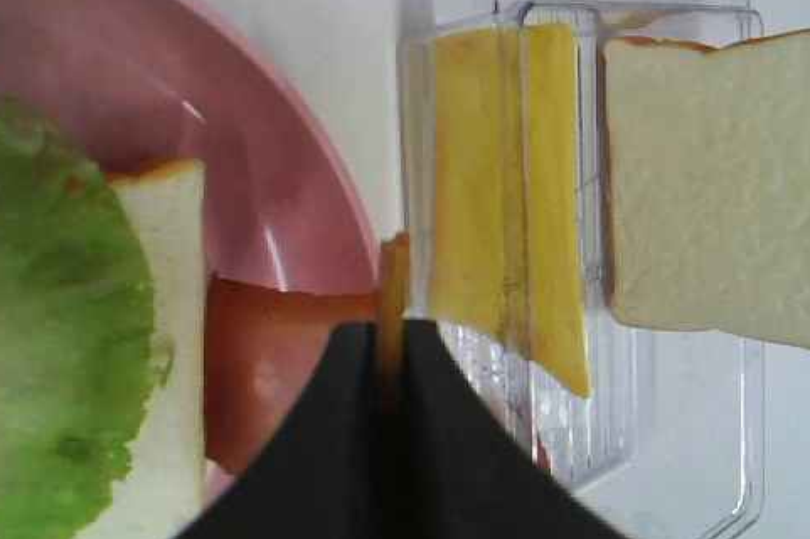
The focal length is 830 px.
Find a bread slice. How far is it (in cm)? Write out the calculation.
Position in the image: (765, 164)
Endpoints: (762, 39), (762, 339)
Size in the image = 339 - 39 = 300 px
True size ~ 9.9 cm
Distance from the camera = focal length * true size / size in the image = 830 * 9.9 / 300 = 27.4 cm
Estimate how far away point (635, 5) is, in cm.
25.4
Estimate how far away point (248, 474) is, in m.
0.08
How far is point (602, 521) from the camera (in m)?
0.07
